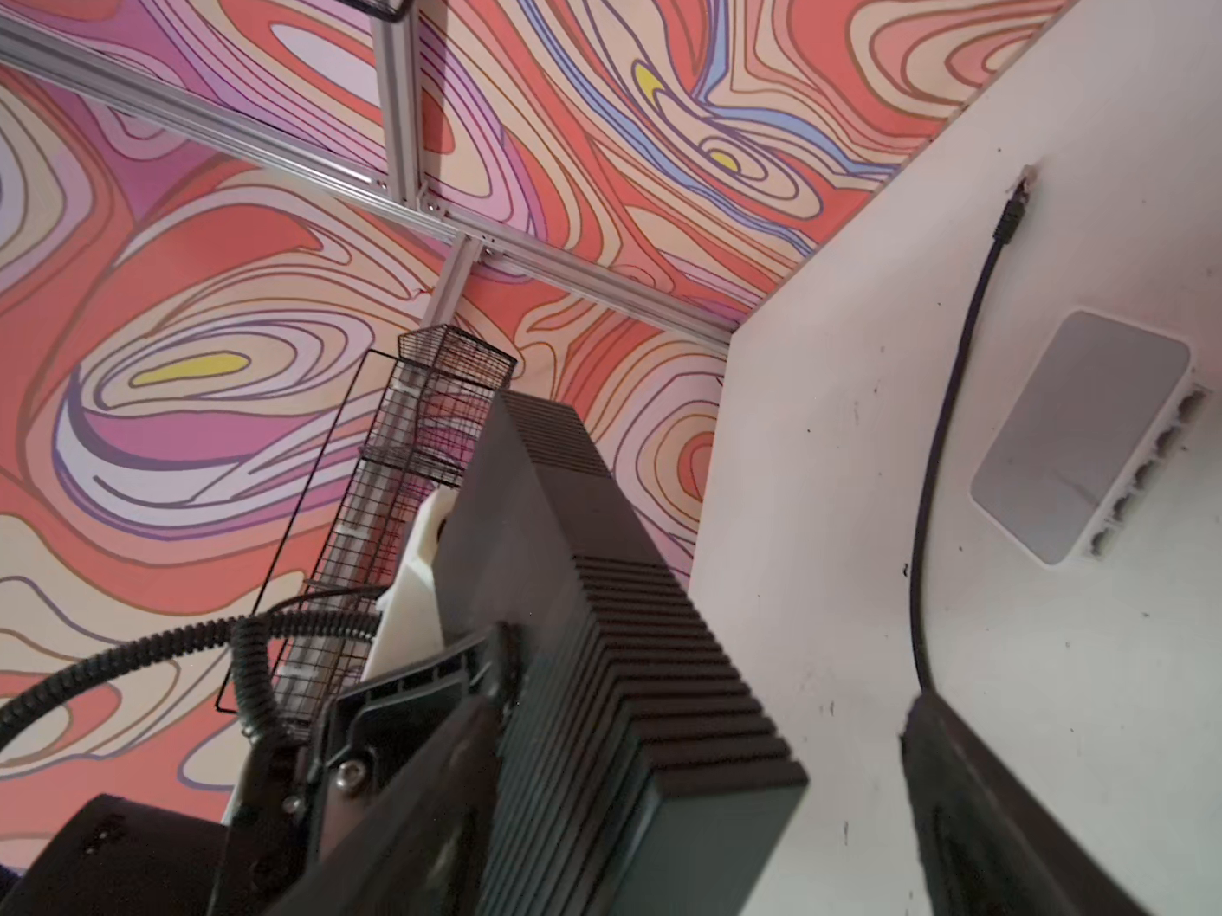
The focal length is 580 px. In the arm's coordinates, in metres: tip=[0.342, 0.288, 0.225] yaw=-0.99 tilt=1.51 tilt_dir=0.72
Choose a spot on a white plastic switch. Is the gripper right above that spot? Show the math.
White plastic switch: at (1070, 427)
Spot straight below the gripper: (684, 728)
Gap right in the image: about 0.014 m
Gap up in the image: about 0.154 m
Image right, in the arm's axes = (cos(yaw), sin(yaw)) = (cos(-0.99), sin(-0.99)) = (0.549, -0.836)
Image up, in the arm's axes = (-sin(yaw), cos(yaw)) = (0.836, 0.549)
Move = gap right * image right + gap up * image up = 0.014 * (0.549, -0.836) + 0.154 * (0.836, 0.549) = (0.136, 0.073) m
Goal = tip + move = (0.342, 0.288) + (0.136, 0.073) = (0.478, 0.361) m
Length of the move = sqrt(0.136^2 + 0.073^2) = 0.154 m
Lined up (within 0.02 m)? 0.154 >= 0.02, so no
